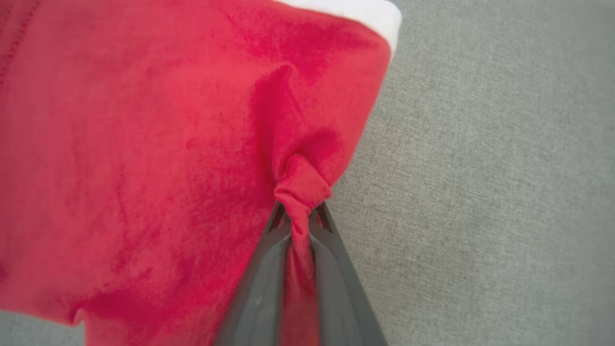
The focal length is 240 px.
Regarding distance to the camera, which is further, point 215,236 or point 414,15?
point 414,15

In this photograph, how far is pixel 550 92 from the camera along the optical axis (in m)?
0.14

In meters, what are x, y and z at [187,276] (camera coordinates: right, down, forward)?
(-0.058, 0.042, 0.113)

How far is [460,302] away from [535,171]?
0.281 ft

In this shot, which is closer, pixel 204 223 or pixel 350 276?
pixel 350 276

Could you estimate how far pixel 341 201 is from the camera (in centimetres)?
12.0

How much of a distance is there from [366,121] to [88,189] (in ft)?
0.48

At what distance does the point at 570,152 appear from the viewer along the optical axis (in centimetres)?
13.2

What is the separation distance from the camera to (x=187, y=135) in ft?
0.39

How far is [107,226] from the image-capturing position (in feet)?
0.37

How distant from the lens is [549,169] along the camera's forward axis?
0.13m

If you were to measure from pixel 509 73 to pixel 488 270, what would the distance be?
118 mm

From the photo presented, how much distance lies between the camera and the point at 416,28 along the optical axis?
0.450 feet

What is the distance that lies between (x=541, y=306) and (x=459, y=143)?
101 millimetres

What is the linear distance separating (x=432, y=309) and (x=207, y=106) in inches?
6.18

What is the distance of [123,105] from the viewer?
0.12 meters

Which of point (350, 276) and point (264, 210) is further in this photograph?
point (264, 210)

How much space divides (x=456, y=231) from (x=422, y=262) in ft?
0.08

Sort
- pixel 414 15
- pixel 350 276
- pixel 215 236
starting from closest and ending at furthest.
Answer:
pixel 350 276
pixel 215 236
pixel 414 15

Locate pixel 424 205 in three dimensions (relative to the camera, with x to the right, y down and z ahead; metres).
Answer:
(0.061, 0.008, 0.123)

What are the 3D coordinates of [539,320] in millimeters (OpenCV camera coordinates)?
(128, 72, 122)

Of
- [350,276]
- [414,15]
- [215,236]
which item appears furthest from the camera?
[414,15]

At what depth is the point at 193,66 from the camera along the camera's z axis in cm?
12.4
